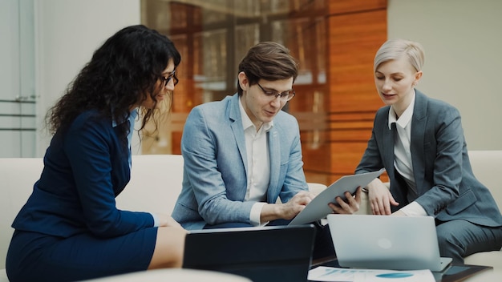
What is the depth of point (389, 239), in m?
1.993
